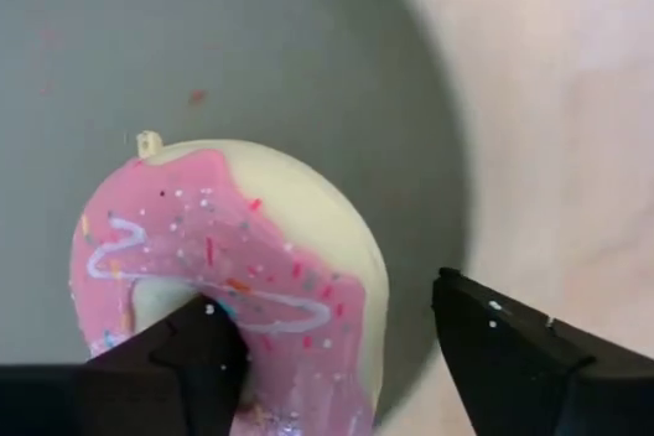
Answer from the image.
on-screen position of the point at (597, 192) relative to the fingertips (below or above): Above.
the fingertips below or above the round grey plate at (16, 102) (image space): Below.
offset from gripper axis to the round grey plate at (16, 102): Left 9.1 centimeters, up 4.6 centimeters.
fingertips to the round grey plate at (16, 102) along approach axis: 1.9 centimeters.
